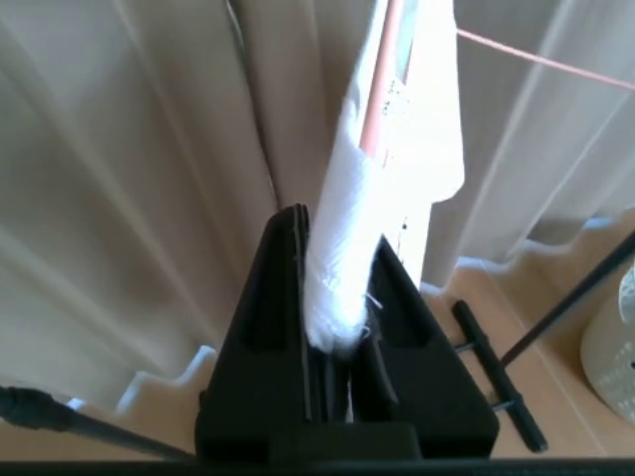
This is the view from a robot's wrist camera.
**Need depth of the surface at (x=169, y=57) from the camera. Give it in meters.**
0.490

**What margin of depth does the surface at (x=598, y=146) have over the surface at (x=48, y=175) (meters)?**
0.453

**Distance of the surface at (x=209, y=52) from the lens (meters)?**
0.498

